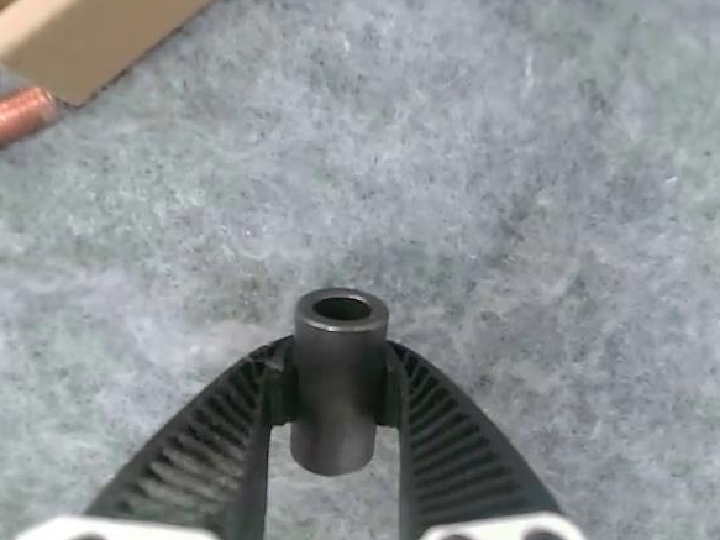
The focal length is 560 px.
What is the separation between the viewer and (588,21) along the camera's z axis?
0.483 feet

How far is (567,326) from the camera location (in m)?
0.148

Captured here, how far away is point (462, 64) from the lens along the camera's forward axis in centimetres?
14.5

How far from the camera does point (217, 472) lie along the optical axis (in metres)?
0.089

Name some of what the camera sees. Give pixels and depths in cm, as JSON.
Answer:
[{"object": "copper bolt", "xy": [10, 120], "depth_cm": 13.1}, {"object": "dark sleeve", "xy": [339, 396], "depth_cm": 11.4}, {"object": "cardboard box", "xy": [104, 20], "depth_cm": 10.9}]

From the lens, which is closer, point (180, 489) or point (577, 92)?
point (180, 489)

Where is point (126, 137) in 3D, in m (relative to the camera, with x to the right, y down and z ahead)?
(-0.057, -0.032, 0.138)

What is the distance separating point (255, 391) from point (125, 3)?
0.260ft

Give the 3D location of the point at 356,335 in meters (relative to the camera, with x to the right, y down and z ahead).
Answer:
(-0.001, 0.013, 0.110)

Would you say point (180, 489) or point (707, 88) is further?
point (707, 88)

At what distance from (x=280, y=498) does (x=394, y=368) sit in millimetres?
52

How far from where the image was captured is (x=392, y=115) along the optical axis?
0.143 m

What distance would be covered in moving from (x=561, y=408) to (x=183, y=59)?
0.433 ft

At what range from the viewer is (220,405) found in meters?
0.104

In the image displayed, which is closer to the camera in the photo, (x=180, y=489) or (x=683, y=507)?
(x=180, y=489)

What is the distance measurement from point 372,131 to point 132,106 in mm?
59

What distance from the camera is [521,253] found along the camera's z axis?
0.146m

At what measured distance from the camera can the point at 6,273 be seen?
0.136m
